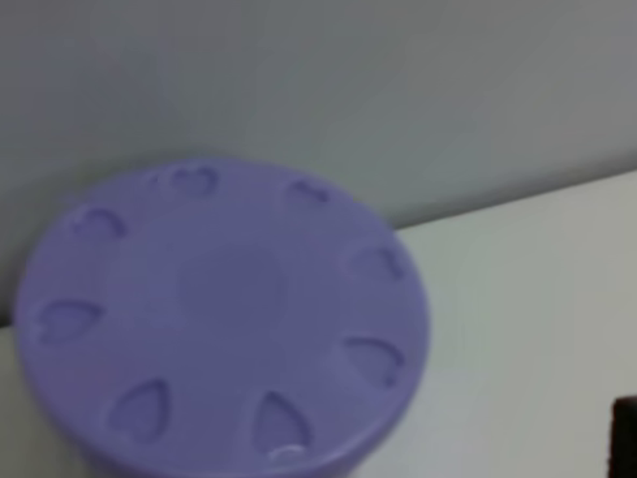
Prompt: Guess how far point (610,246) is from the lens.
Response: 0.250 m

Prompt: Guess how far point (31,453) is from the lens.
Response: 0.177 m

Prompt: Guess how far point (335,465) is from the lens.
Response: 0.126 m

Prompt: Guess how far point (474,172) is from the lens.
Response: 0.253 m

